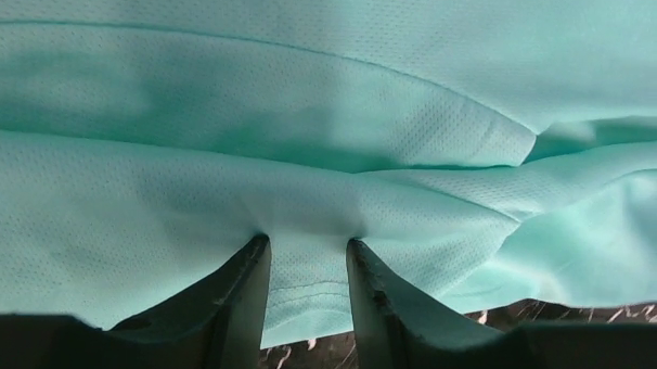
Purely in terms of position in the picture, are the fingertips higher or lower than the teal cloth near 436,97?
lower

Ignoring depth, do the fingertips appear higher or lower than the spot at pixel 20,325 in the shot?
higher

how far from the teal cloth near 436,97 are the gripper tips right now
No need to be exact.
0.07 meters

